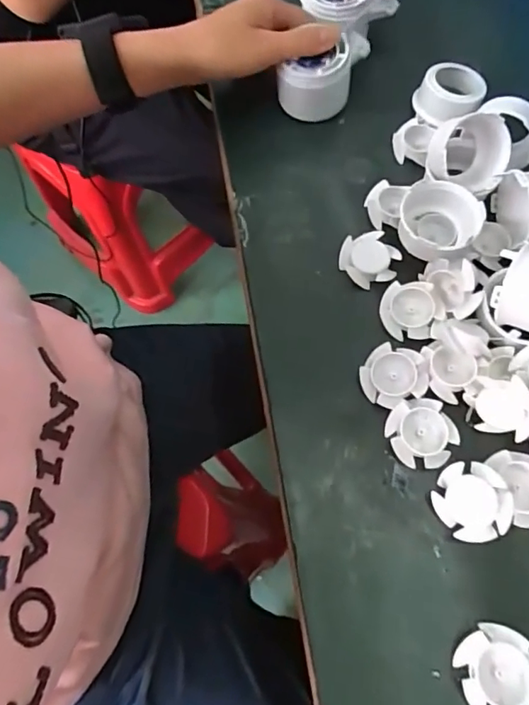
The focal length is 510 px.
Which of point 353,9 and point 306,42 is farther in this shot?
point 353,9

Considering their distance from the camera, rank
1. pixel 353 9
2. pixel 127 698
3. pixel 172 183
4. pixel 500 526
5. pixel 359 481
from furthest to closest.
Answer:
pixel 172 183
pixel 127 698
pixel 353 9
pixel 359 481
pixel 500 526

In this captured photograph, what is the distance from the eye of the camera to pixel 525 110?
0.347 meters

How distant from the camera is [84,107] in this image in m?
0.369

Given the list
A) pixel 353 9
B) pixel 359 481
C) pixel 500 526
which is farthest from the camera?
pixel 353 9

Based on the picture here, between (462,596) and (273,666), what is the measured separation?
11.18 inches

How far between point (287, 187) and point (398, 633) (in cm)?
30.9

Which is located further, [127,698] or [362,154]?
[127,698]

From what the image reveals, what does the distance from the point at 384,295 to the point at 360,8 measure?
24.5 centimetres

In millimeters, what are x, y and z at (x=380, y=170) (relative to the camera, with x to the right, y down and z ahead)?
(91, -143, 387)

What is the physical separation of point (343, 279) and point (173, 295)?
2.721ft

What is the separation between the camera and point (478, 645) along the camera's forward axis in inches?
11.16

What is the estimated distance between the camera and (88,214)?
34.24 inches

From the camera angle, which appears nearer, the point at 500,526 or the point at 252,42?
the point at 500,526

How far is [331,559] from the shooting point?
312 millimetres

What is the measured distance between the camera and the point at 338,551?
1.025 ft

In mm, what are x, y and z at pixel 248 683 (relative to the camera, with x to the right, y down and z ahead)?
(-14, 288, 492)

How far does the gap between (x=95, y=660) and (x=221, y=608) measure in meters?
0.144

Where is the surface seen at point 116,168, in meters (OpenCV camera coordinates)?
(-0.212, -0.265, 0.709)

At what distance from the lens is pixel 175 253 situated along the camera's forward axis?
3.327 ft

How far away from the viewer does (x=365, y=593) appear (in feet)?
1.006

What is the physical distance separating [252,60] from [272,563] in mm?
828

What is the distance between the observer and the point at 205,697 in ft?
1.553
